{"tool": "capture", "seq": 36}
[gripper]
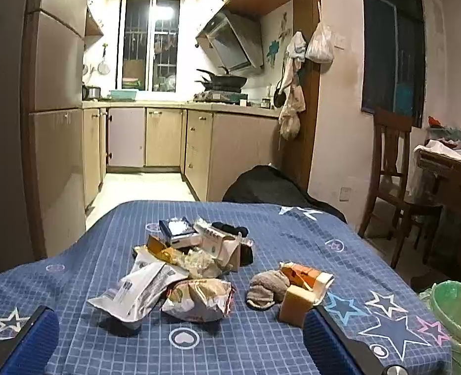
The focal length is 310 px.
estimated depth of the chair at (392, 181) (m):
2.0
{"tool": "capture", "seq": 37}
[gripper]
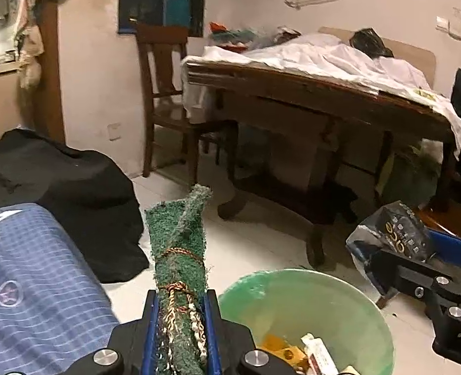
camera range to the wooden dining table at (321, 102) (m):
0.7
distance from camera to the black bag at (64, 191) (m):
1.0
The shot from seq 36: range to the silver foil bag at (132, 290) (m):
0.4
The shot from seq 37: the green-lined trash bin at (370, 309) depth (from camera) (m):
0.4
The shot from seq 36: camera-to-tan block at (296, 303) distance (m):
0.4
